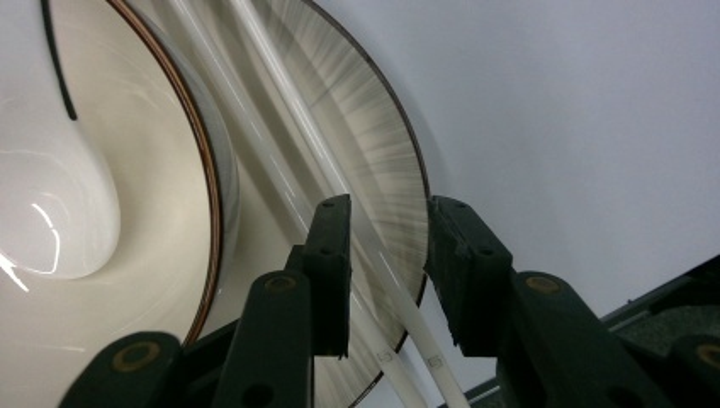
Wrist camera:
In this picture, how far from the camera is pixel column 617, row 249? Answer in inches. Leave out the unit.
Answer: 6.6
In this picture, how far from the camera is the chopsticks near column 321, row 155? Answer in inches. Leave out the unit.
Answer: 4.1
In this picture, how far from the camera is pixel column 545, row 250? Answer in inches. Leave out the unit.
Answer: 6.5
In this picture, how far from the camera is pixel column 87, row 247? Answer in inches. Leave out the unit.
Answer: 4.8
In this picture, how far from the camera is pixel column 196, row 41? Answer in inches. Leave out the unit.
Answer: 3.8
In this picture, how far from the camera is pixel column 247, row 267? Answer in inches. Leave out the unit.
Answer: 5.3
